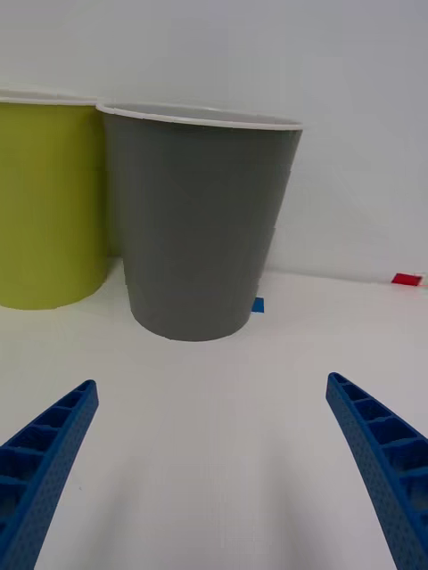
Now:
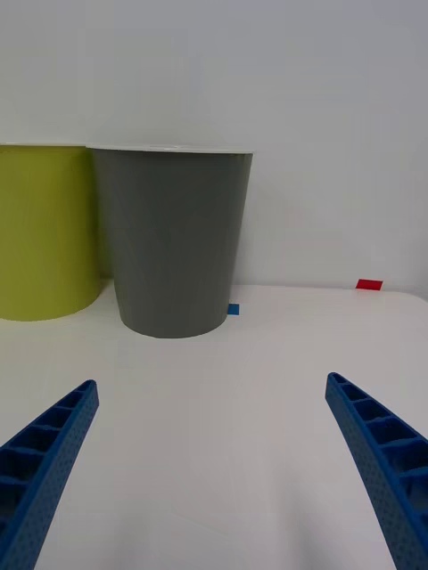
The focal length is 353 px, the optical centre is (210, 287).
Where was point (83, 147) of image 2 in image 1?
[92, 107]
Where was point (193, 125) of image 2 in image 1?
[224, 83]
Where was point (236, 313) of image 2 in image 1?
[261, 309]
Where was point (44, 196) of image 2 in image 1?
[44, 167]
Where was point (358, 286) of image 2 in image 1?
[394, 280]
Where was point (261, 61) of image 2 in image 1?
[315, 3]
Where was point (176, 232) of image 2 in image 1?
[203, 221]
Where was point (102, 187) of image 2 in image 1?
[114, 160]
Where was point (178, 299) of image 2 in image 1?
[199, 298]
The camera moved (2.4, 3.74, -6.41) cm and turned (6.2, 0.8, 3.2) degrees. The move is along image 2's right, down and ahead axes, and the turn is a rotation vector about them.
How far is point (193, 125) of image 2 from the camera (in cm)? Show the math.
Match in image 1: (224, 83)
Lens distortion: small
With the camera's turn undone = (224, 83) rotated by (-6.2, -0.8, -3.2) degrees = (209, 131)
Shift in x = 209 - 193 = 16 px
Pixels from centre = 209 - 210 = -1 px
Depth = (focal length * move right - pixels from centre * move ahead) / shift = (353 * 2.4 - (-1) * (-6.41)) / 16 = (847.2 - 6.41) / 16 = 840.79 / 16 = 52.5 cm
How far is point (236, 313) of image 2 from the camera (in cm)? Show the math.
Match in image 1: (261, 309)
Lens distortion: small
With the camera's turn undone = (261, 309) rotated by (-6.2, -0.8, -3.2) degrees = (259, 345)
Shift in y = 345 - 313 = 32 px
Pixels from centre = 345 - 287 = 58 px
Depth = (focal length * move down - pixels from centre * move ahead) / shift = (353 * 3.74 - 58 * (-6.41)) / 32 = (1320.22 - (-371.78)) / 32 = 1692 / 32 = 52.9 cm
